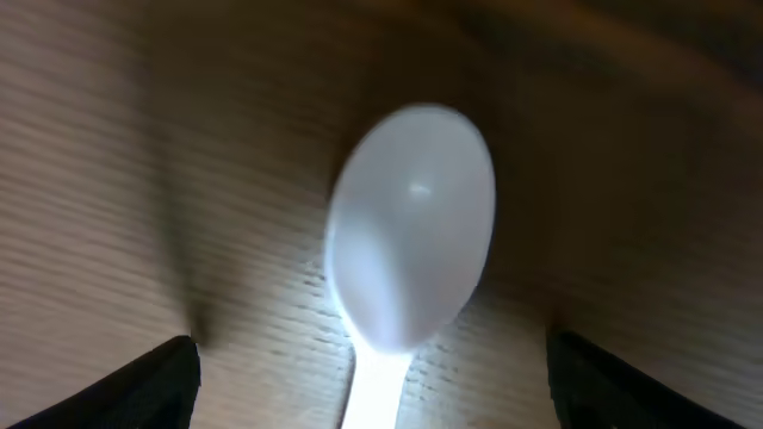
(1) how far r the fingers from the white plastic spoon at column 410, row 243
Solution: approx. 3.0 cm
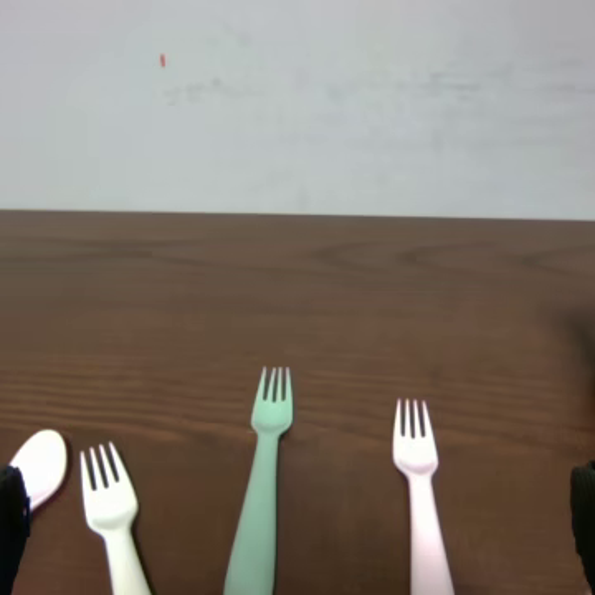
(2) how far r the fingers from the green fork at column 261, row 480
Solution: approx. 21.7 cm
